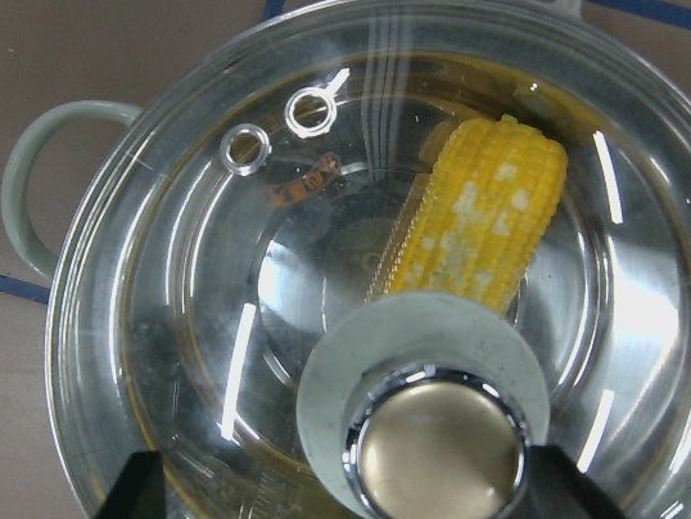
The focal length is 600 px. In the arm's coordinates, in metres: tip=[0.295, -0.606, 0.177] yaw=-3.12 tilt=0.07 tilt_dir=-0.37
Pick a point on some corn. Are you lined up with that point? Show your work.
Corn: at (482, 212)
Where the gripper would land: (340, 460)
Error right in the picture ≈ 0.055 m
Error up in the picture ≈ 0.063 m
Picture right, in the arm's axes = (cos(yaw), sin(yaw)) = (cos(-3.12), sin(-3.12)) = (-1.000, -0.022)
Picture up, in the arm's axes = (-sin(yaw), cos(yaw)) = (0.022, -1.000)
Move = error right * picture right + error up * picture up = 0.055 * (-1.000, -0.022) + 0.063 * (0.022, -1.000) = (-0.054, -0.064) m
Target = tip + move = (0.295, -0.606) + (-0.054, -0.064) = (0.241, -0.670) m
Distance to move = sqrt((-0.054)^2 + (-0.064)^2) = 0.084 m
Lined up (within 0.02 m)? 0.084 >= 0.02, so no
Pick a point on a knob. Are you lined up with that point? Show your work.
Knob: at (434, 457)
Where the gripper would land: (340, 460)
Error right in the picture ≈ 0.022 m
Error up in the picture ≈ 0.009 m
Picture right, in the arm's axes = (cos(yaw), sin(yaw)) = (cos(-3.12), sin(-3.12)) = (-1.000, -0.022)
Picture up, in the arm's axes = (-sin(yaw), cos(yaw)) = (0.022, -1.000)
Move = error right * picture right + error up * picture up = 0.022 * (-1.000, -0.022) + 0.009 * (0.022, -1.000) = (-0.022, -0.009) m
Target = tip + move = (0.295, -0.606) + (-0.022, -0.009) = (0.273, -0.615) m
Distance to move = sqrt((-0.022)^2 + (-0.009)^2) = 0.024 m
Lined up (within 0.02 m)? 0.024 >= 0.02, so no
